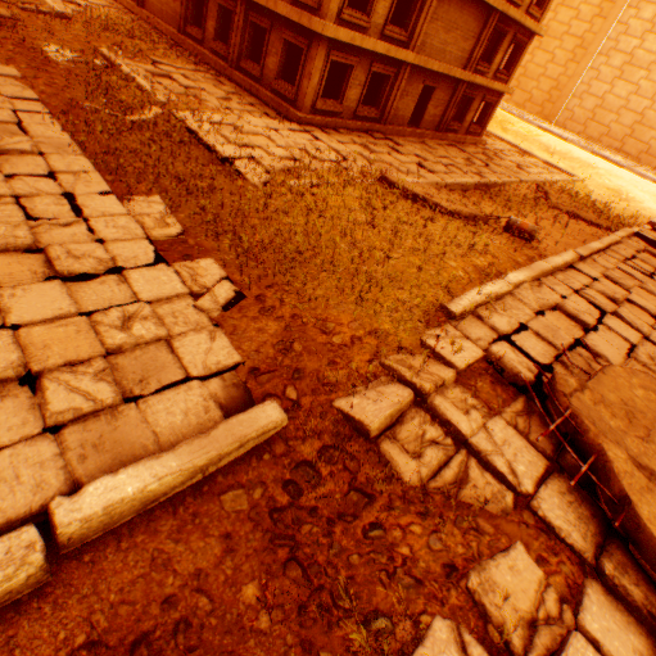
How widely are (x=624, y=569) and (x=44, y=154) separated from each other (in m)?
11.7

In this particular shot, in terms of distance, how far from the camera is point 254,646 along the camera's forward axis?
12.4 ft

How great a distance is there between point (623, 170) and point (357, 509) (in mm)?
38067

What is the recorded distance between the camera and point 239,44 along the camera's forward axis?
55.1 ft

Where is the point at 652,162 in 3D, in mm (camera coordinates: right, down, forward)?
(31156, -15982, 38026)

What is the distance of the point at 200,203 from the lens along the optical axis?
8782 millimetres

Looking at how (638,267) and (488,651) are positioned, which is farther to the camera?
(638,267)

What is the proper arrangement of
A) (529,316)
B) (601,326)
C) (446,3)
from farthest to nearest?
1. (446,3)
2. (601,326)
3. (529,316)

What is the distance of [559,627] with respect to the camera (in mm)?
3933

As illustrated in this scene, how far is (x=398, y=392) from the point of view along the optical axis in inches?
221

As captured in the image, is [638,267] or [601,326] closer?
[601,326]

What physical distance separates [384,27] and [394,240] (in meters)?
11.9

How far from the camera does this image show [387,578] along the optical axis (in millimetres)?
3843

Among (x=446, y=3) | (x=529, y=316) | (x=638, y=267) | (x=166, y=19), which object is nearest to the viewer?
(x=529, y=316)

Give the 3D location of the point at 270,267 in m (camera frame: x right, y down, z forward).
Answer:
(-1.11, -1.19, 7.84)

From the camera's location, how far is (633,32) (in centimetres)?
3628

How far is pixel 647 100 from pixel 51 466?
170 feet

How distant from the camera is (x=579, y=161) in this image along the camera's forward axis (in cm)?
2939

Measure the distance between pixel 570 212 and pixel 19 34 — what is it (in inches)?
868

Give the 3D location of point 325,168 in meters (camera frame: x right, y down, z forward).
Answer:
(-0.08, -4.97, 12.42)

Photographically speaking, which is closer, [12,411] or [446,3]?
[12,411]

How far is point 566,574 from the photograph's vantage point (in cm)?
447

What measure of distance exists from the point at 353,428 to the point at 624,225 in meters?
19.6
